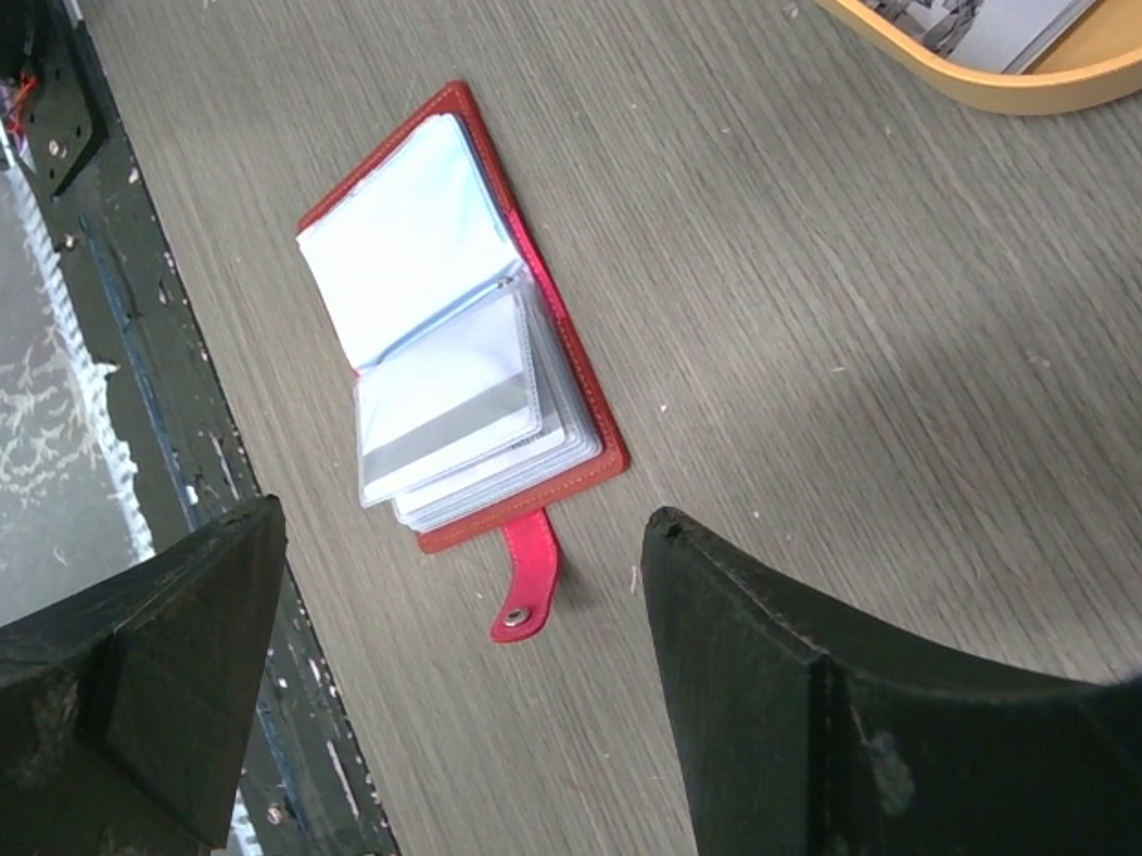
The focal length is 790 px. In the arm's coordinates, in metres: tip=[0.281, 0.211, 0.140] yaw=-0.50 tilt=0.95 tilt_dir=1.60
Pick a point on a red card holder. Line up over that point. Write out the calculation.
Red card holder: pixel (515, 516)
Spot straight below the gripper: (700, 451)
Offset right in the image ≈ -0.069 m
Offset up in the image ≈ -0.030 m
Image right, in the arm's axes = (cos(yaw), sin(yaw)) = (cos(-0.50), sin(-0.50)) = (0.878, -0.479)
Image up, in the arm's axes = (-sin(yaw), cos(yaw)) = (0.479, 0.878)
Move = offset right × image right + offset up × image up = -0.069 × (0.878, -0.479) + (-0.030) × (0.479, 0.878) = (-0.075, 0.007) m
Goal = tip + move = (0.281, 0.211) + (-0.075, 0.007) = (0.206, 0.218) m
Distance to move = √((-0.075)² + 0.007²) = 0.075 m
Lined up before moving (within 0.02 m)? 0.075 ≥ 0.02, so no
